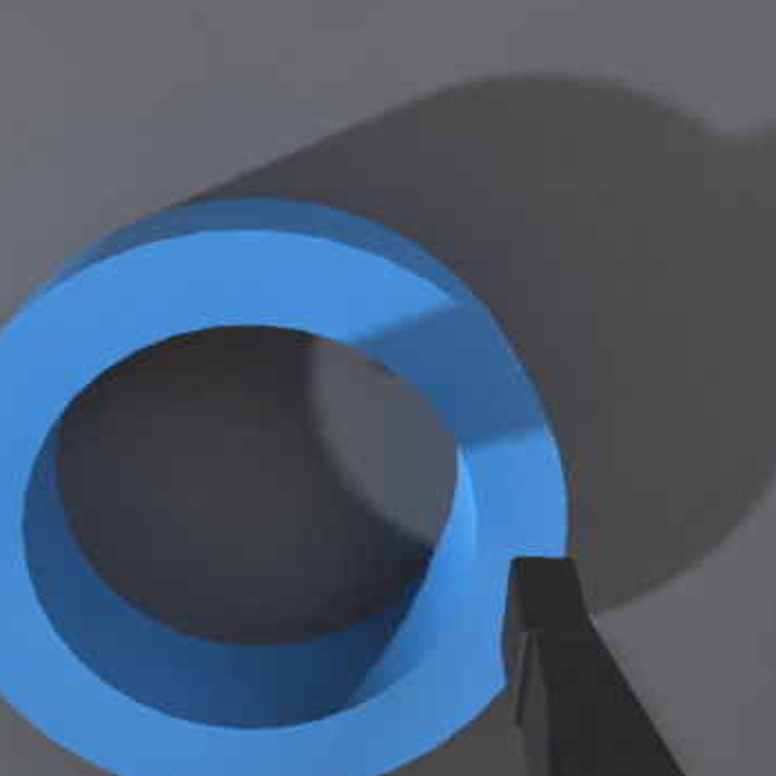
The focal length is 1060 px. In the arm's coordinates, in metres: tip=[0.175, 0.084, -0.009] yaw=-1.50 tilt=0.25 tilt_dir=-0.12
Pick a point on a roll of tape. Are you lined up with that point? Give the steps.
Roll of tape: pixel (165, 675)
Where the gripper would land: (253, 475)
Gap right in the picture ≈ -0.016 m
Gap up in the picture ≈ -0.034 m
Picture right, in the arm's axes = (cos(yaw), sin(yaw)) = (cos(-1.50), sin(-1.50)) = (0.071, -0.997)
Picture up, in the arm's axes = (-sin(yaw), cos(yaw)) = (0.997, 0.071)
Move = gap right * picture right + gap up * picture up = -0.016 * (0.071, -0.997) + (-0.034) * (0.997, 0.071) = (-0.035, 0.014) m
Goal = tip + move = (0.175, 0.084) + (-0.035, 0.014) = (0.140, 0.098) m
Length of the move = sqrt((-0.035)^2 + 0.014^2) = 0.038 m
Lined up (within 0.02 m)? 0.038 >= 0.02, so no
